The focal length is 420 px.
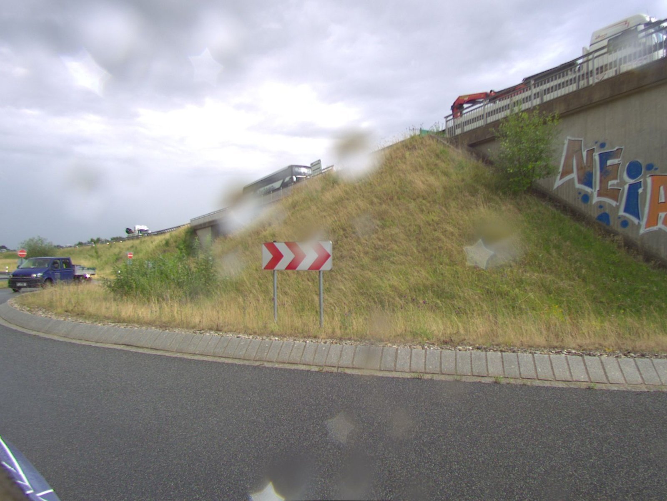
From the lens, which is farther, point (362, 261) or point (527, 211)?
point (527, 211)

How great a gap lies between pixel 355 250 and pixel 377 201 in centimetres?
261

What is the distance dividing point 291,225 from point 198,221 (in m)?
43.6

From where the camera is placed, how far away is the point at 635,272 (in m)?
9.37

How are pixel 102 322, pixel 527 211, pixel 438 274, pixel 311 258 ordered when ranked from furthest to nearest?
1. pixel 527 211
2. pixel 438 274
3. pixel 102 322
4. pixel 311 258

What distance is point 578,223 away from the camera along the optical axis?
11.2m

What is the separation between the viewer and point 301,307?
9.65 m

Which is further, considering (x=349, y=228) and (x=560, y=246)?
(x=349, y=228)

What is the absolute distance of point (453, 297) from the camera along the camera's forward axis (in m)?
8.92

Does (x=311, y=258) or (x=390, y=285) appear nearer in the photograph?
(x=311, y=258)

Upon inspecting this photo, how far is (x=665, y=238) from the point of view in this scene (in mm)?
11017

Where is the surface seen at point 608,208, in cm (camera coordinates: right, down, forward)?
(825, -122, 1232)

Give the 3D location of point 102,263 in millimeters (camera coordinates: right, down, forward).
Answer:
(-44200, 2400, 80560)

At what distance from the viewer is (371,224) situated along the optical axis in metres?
12.5

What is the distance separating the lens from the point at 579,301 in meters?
8.27

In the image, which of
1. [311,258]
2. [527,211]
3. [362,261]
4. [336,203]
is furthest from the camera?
[336,203]

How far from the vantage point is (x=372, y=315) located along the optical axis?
8.43m

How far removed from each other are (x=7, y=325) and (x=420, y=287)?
9.46 meters

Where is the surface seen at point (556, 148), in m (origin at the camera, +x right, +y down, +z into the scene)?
(6.55, -2.90, 12.07)

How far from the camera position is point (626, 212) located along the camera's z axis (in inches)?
466

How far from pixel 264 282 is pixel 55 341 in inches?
202

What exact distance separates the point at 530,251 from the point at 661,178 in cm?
463

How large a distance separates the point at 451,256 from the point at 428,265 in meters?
0.79
